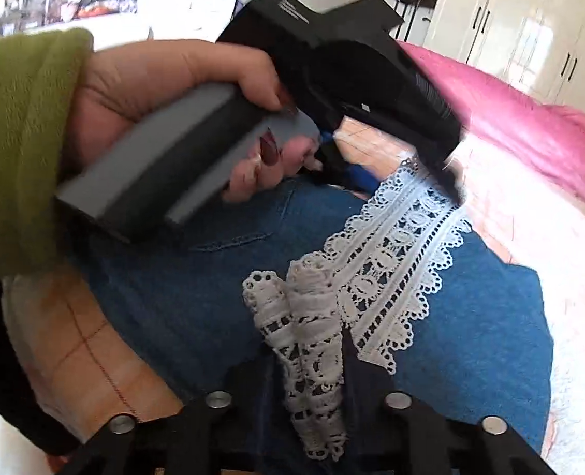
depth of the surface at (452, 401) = 0.123 meters.
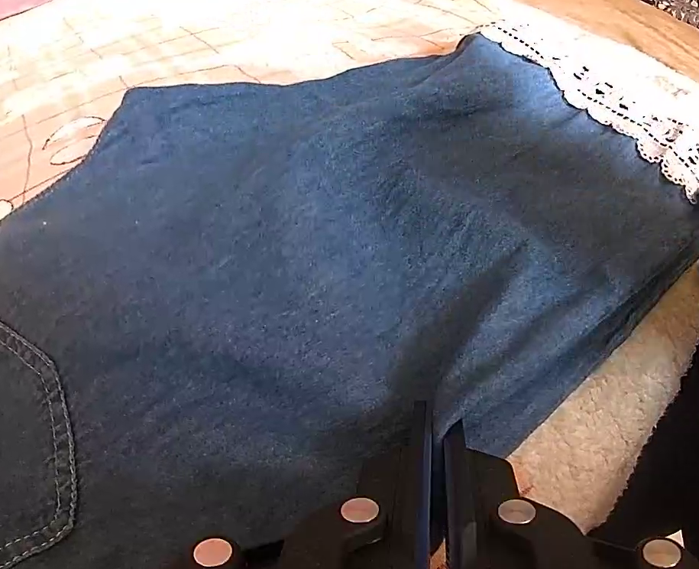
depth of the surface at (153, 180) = 0.179 meters.
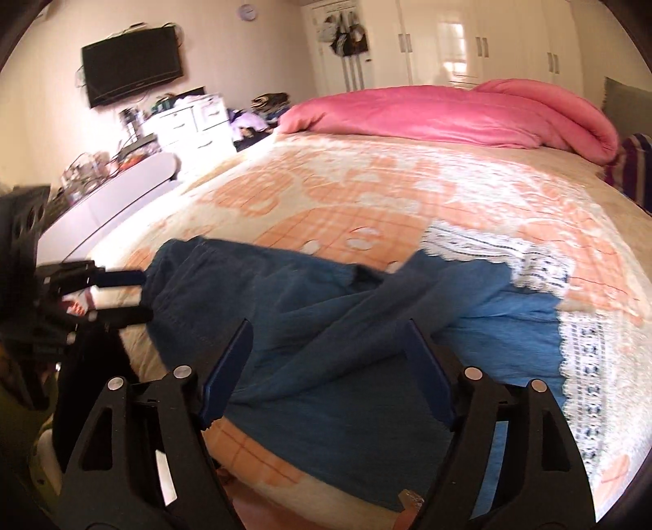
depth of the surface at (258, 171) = 0.632 meters.
